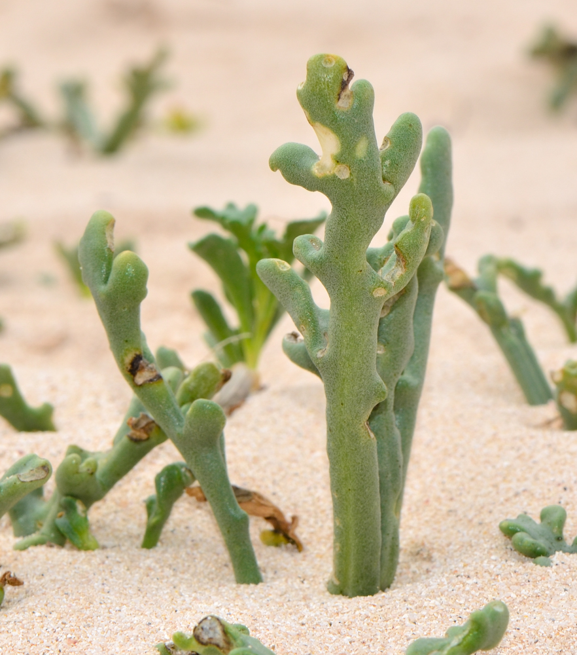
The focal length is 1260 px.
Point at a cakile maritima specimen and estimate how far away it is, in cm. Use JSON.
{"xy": [363, 306], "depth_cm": 15.5}
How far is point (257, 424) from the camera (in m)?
0.222
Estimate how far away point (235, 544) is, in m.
0.177
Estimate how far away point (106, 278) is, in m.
0.167
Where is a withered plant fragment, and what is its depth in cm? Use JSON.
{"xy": [264, 512], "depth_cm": 19.0}
